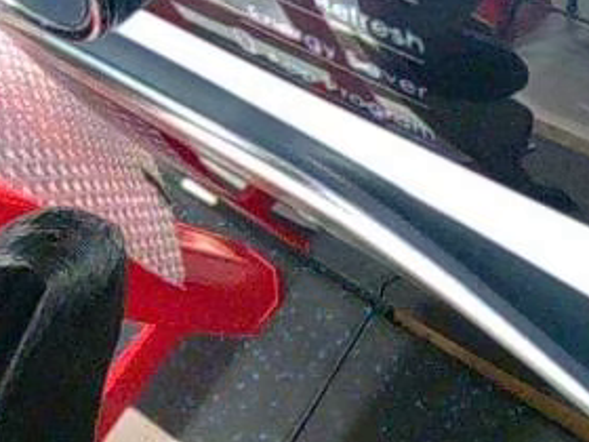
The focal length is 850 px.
How much distance separates the camera from the surface at (388,348), in cm? Roughly is fine. 69
Guess how far the surface at (337,89) is from the lens. Answer in cm. Roughly is fine. 15
How far does the camera sit from the surface at (556,339), in cm? Roughly is fine. 18
How far off is the surface at (579,295) from whoever took this picture, in cm? Roughly is fine. 17
Estimate the distance between the camera and the surface at (423,379). Answer in cm. Roughly is fine. 67
